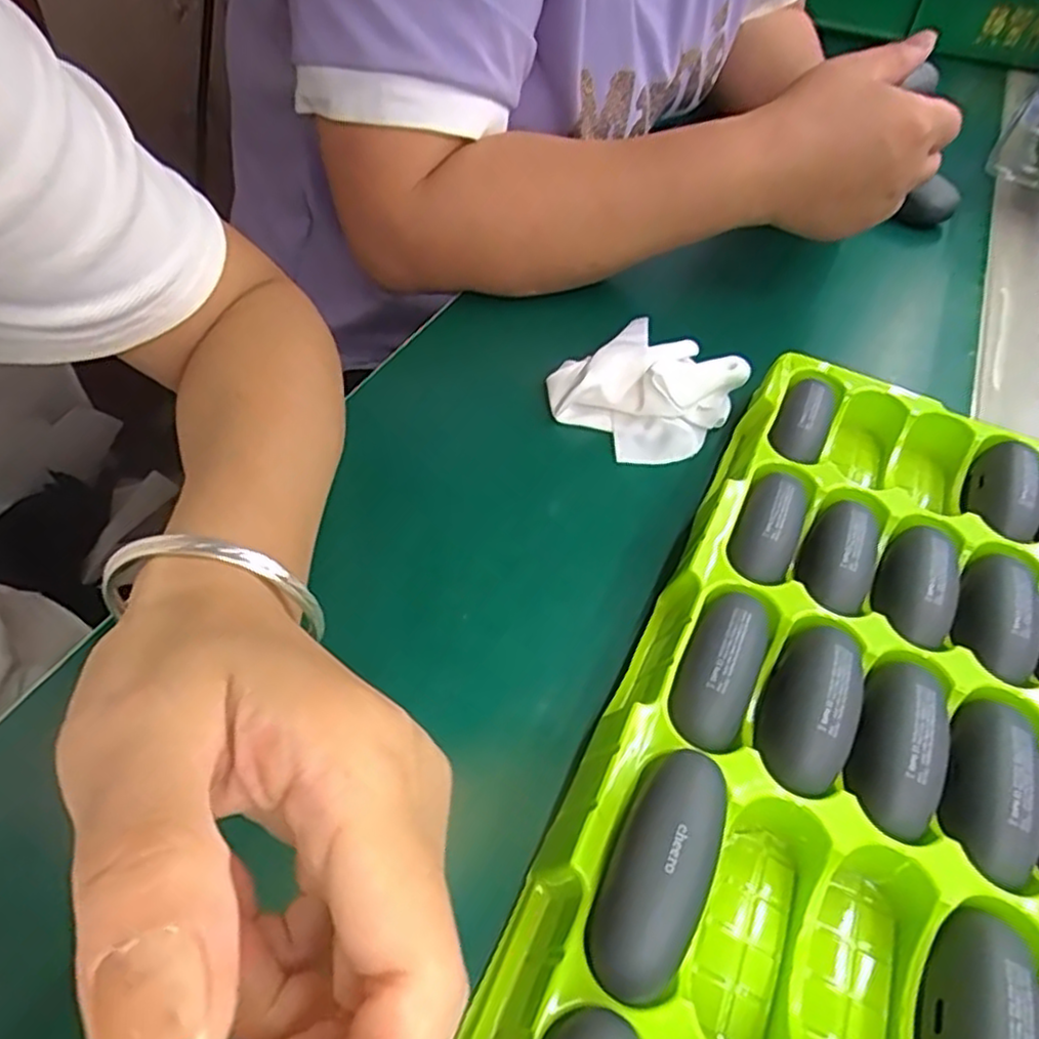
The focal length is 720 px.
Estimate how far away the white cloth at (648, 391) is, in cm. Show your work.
Opposite edges: (558, 367), (703, 446)
Real size ≈ 8.5 cm
Size in the image = sqrt((703 - 558)^2 + (446 - 367)^2) = 165 px
Depth = focal length * real size / size in the image = 720 * 8.5 / 165 = 37.1 cm
